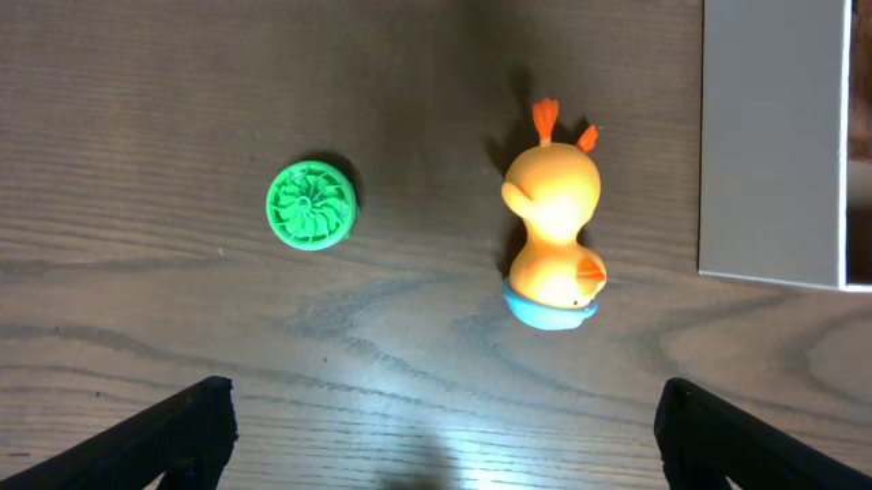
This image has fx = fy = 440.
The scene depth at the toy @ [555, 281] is 232 millimeters.
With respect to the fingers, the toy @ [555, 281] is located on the right.
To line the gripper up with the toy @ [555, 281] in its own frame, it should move 61 millimeters to the right and 47 millimeters down.
